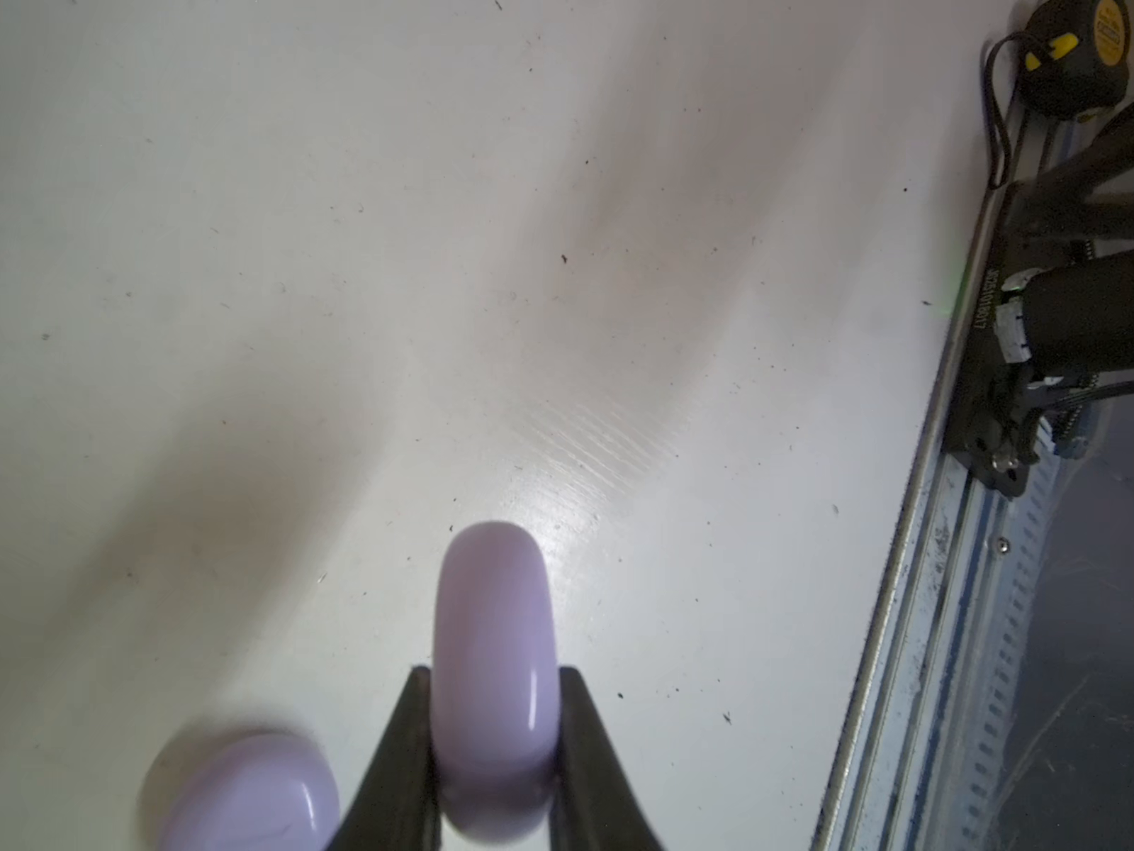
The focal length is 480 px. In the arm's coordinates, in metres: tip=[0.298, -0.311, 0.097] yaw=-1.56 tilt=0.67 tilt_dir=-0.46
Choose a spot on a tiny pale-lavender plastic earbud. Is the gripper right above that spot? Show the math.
Tiny pale-lavender plastic earbud: at (495, 663)
Spot straight below the gripper: (493, 698)
Gap right in the picture ~ -0.008 m
Gap up in the picture ~ 0.014 m
Picture right, in the arm's axes = (cos(yaw), sin(yaw)) = (cos(-1.56), sin(-1.56)) = (0.011, -1.000)
Picture up, in the arm's axes = (-sin(yaw), cos(yaw)) = (1.000, 0.011)
Move = gap right * picture right + gap up * picture up = -0.008 * (0.011, -1.000) + 0.014 * (1.000, 0.011) = (0.014, 0.008) m
New position = tip + move = (0.298, -0.311) + (0.014, 0.008) = (0.312, -0.303) m
Length of the move = sqrt(0.014**2 + 0.008**2) = 0.016 m
Lined up (within 0.02 m)? 0.016 < 0.02, so yes
